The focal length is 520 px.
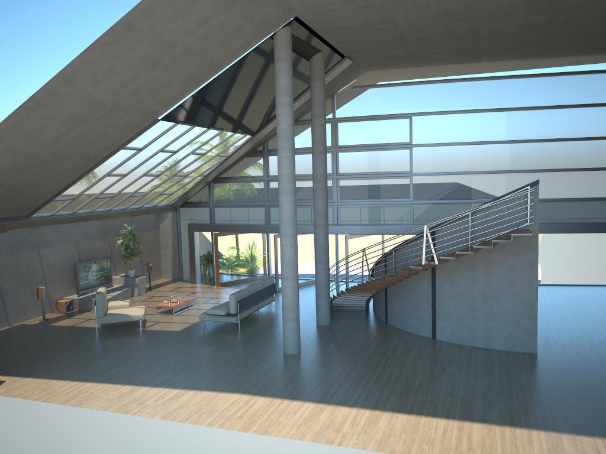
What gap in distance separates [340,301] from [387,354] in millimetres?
3854

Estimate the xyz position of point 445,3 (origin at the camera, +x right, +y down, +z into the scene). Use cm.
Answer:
(278, -437, 1027)

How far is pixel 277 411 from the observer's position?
337 inches

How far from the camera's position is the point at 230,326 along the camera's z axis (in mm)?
13735

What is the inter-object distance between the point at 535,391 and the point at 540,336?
11.4ft

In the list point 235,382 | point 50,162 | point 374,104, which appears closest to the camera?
point 235,382

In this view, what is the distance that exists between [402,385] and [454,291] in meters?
3.04

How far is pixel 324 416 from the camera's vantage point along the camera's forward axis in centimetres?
834

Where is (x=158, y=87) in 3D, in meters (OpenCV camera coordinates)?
(-2.91, -2.83, 10.61)

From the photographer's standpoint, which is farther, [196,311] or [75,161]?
[196,311]

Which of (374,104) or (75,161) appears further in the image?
(374,104)

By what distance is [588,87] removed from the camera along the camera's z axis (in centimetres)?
1538

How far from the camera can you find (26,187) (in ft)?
39.0

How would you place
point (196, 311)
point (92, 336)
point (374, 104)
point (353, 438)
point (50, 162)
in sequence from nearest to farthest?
1. point (353, 438)
2. point (50, 162)
3. point (92, 336)
4. point (196, 311)
5. point (374, 104)

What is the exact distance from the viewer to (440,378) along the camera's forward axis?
32.2ft

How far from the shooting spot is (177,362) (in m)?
11.1

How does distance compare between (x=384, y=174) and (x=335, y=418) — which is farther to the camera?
(x=384, y=174)

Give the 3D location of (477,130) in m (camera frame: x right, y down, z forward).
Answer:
(5.31, -2.95, 15.99)

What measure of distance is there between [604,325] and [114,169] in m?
12.8

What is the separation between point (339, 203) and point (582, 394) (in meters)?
9.76

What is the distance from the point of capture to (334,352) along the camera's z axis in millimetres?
11464

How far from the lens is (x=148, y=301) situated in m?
17.0

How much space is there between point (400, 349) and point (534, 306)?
2936mm
